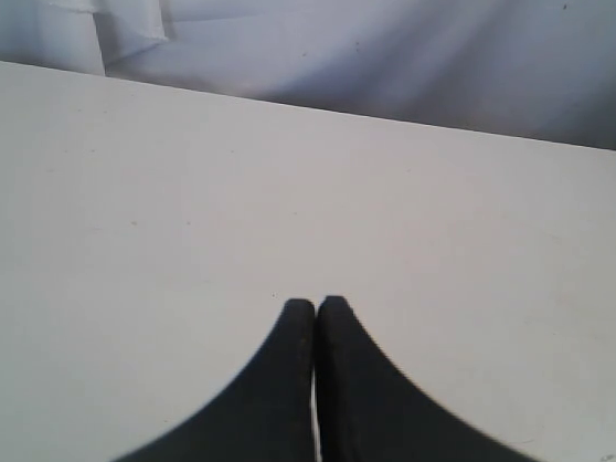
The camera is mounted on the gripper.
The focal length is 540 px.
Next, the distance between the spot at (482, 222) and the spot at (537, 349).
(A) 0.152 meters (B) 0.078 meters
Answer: (A) 0.152 meters
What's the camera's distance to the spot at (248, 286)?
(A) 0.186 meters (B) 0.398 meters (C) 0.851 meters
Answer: (B) 0.398 meters
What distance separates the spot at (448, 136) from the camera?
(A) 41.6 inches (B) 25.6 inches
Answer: (B) 25.6 inches
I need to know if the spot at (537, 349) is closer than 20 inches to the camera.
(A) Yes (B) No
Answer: (A) Yes
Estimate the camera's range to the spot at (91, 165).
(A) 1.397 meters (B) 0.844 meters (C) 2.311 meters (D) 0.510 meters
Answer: (D) 0.510 meters
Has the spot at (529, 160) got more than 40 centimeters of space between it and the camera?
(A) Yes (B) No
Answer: (A) Yes
